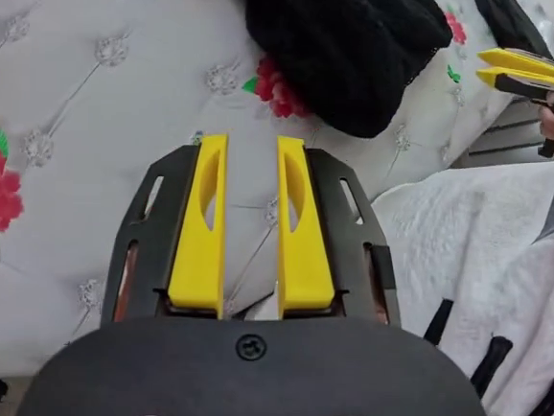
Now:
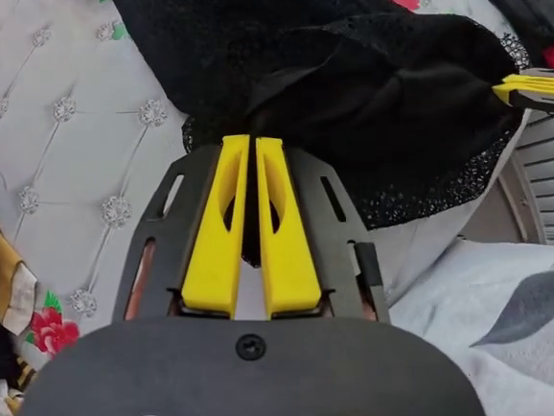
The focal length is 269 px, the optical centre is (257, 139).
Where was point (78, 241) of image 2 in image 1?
[57, 75]
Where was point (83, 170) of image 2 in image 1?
[89, 9]
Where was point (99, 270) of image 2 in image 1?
[69, 110]
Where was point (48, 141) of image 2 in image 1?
out of view
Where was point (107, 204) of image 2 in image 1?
[104, 44]
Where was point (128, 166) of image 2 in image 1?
[138, 14]
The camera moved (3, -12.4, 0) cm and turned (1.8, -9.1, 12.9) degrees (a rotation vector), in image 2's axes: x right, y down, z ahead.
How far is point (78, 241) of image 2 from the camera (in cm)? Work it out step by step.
In image 1: (57, 75)
Lens distortion: too large to triangulate
Depth ~ 24.1 cm
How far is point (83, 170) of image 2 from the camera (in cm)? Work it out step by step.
In image 1: (89, 9)
Lens distortion: too large to triangulate
Depth ~ 26.1 cm
